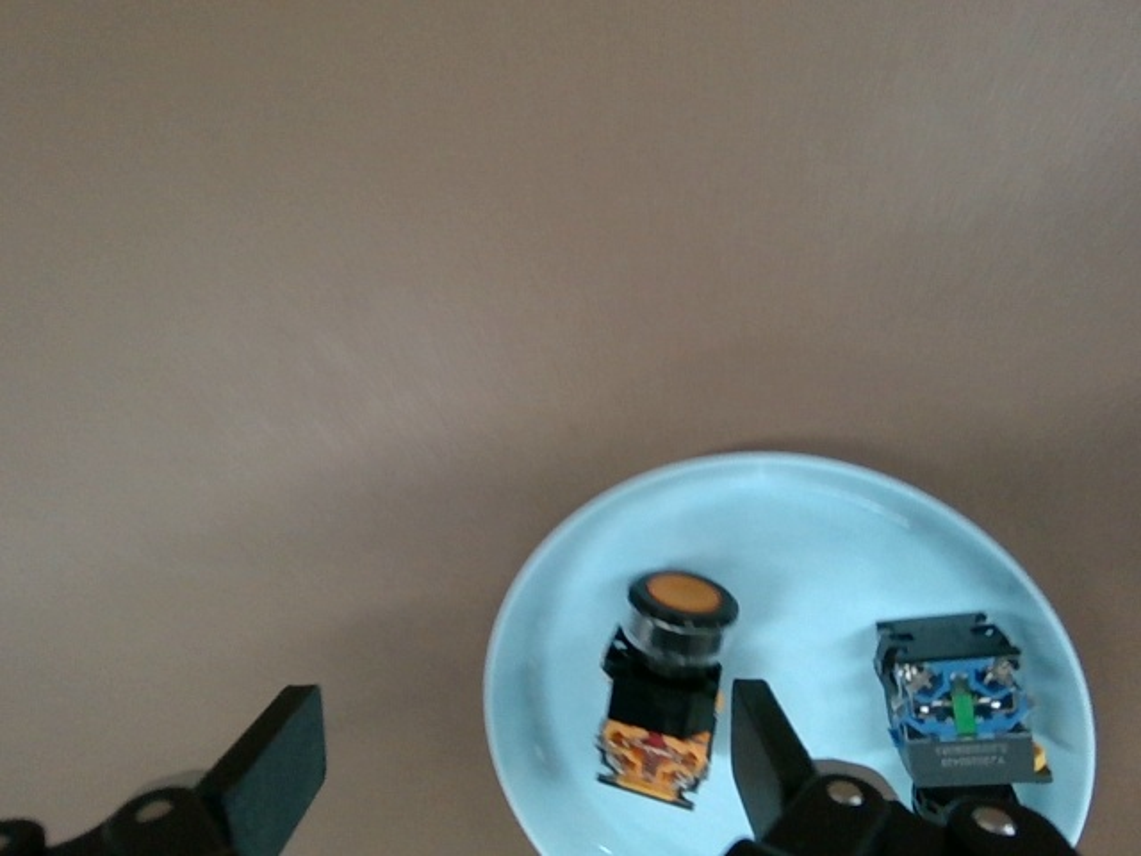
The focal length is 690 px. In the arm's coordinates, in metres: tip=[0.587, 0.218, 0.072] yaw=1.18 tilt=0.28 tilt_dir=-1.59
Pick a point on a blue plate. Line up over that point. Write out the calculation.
Blue plate: pixel (829, 548)
Where the gripper would land: (601, 579)
Gap right in the picture: about 0.072 m
Gap up in the picture: about 0.016 m
Picture right, in the arm's axes = (cos(yaw), sin(yaw)) = (cos(1.18), sin(1.18)) = (0.381, 0.925)
Picture up, in the arm's axes = (-sin(yaw), cos(yaw)) = (-0.925, 0.381)
Move = gap right * picture right + gap up * picture up = 0.072 * (0.381, 0.925) + 0.016 * (-0.925, 0.381) = (0.013, 0.073) m
New position = tip + move = (0.587, 0.218) + (0.013, 0.073) = (0.600, 0.291) m
Distance to move = sqrt(0.013^2 + 0.073^2) = 0.074 m
Lined up already (within 0.02 m)? 0.074 >= 0.02, so no
